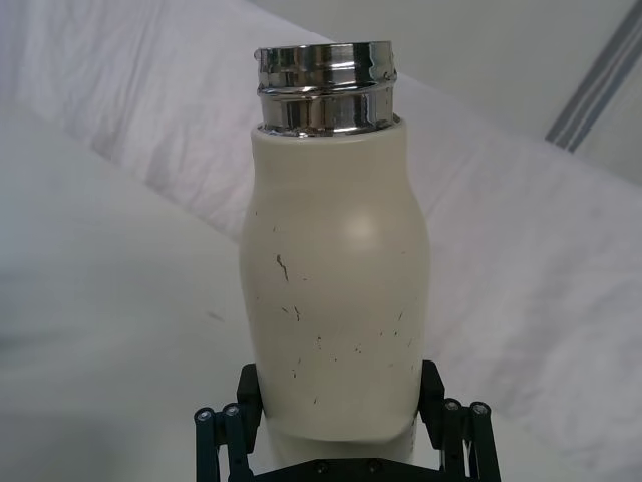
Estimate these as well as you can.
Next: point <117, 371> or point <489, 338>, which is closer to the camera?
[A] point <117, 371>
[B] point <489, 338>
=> A
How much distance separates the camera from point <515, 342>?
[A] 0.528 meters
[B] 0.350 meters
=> A
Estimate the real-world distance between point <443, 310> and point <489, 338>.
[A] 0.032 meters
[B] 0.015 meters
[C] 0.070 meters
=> C
